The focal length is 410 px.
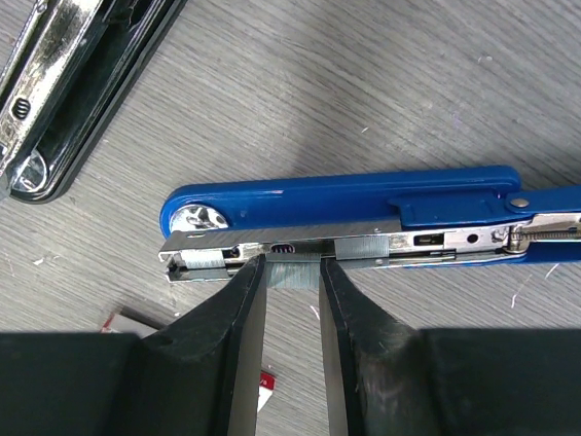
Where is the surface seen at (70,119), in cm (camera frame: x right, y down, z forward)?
(-8.8, -3.9, 16.2)

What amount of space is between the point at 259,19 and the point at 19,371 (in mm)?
138

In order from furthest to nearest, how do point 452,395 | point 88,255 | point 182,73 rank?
point 88,255 > point 182,73 > point 452,395

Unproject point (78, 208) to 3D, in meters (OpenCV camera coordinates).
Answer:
(-0.102, -0.005, 0.196)

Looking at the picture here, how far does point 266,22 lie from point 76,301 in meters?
0.184

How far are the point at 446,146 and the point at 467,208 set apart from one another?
2.7 cm

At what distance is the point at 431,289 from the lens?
0.190 meters

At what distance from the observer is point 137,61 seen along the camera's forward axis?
15.0cm

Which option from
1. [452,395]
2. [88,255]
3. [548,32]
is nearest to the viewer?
[452,395]

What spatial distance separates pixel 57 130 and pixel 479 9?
6.48 inches

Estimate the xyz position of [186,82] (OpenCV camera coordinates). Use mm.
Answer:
(-40, -53, 158)

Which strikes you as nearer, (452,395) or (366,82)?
(452,395)

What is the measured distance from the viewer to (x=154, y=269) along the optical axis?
0.685 feet

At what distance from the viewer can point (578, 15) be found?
128 millimetres

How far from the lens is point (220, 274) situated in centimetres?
16.5

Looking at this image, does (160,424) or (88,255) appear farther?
(88,255)

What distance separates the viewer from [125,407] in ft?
0.127

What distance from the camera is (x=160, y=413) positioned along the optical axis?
4.8cm

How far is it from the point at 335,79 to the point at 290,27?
0.024m

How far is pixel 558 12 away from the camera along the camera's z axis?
0.421 ft

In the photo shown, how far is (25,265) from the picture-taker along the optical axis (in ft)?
0.724

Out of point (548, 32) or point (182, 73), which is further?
point (182, 73)

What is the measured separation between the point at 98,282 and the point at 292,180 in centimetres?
12.6
